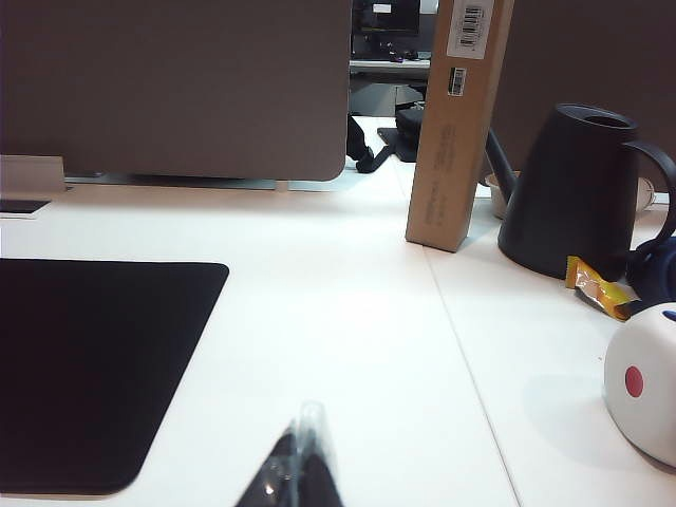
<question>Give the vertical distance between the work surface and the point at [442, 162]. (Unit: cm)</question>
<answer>Relative to the work surface, the height of the point at [442, 162] is 10.7 centimetres.</answer>
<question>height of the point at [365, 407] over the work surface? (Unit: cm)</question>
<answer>The point at [365, 407] is 0.0 centimetres above the work surface.</answer>
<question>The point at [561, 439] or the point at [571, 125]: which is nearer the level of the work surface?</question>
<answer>The one that's lower is the point at [561, 439].</answer>
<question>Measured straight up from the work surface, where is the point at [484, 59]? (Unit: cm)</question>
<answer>Measured up from the work surface, the point at [484, 59] is at 21.9 centimetres.</answer>
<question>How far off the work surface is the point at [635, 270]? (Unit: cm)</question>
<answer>Measured up from the work surface, the point at [635, 270] is at 2.4 centimetres.</answer>
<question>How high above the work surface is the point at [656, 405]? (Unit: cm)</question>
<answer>Measured up from the work surface, the point at [656, 405] is at 4.4 centimetres.</answer>
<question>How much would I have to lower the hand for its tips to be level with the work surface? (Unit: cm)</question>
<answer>The tool tip's height over the work surface is 17.2 centimetres.</answer>
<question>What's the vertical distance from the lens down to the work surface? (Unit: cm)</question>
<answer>The camera is 24.7 centimetres above the work surface.</answer>
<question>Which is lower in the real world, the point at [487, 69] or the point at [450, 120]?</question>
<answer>Of the point at [487, 69] and the point at [450, 120], the point at [450, 120] is lower.</answer>
